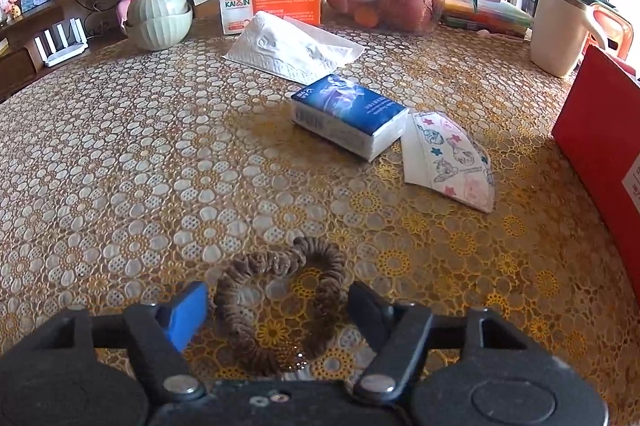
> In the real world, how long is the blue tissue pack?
77 mm
